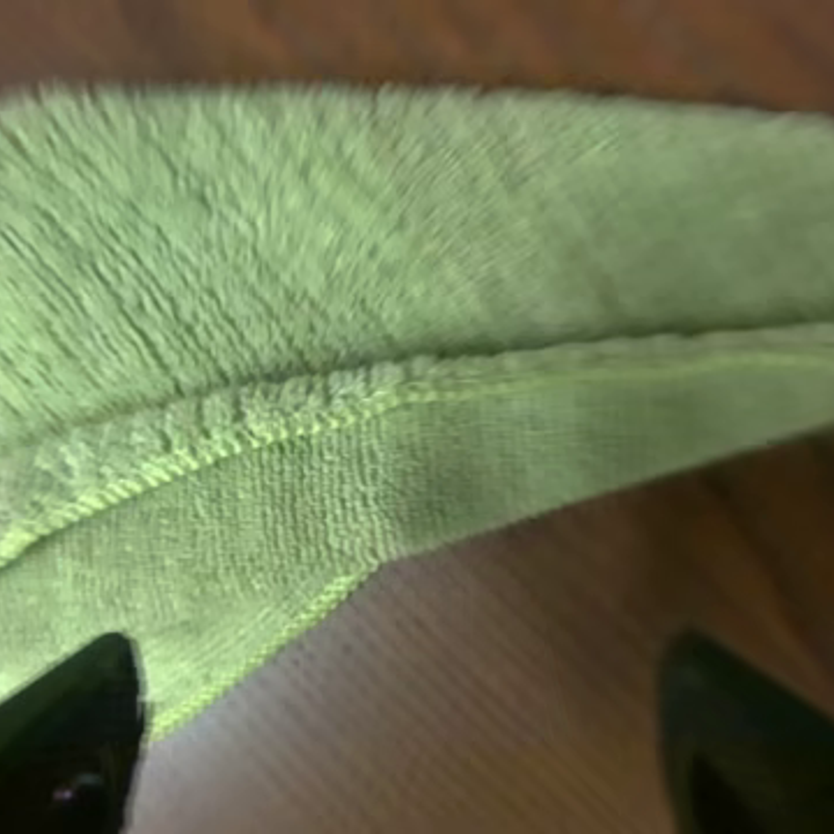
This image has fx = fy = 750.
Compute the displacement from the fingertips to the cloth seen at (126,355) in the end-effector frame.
5.5 cm to the left / 1.8 cm up / 7.4 cm forward
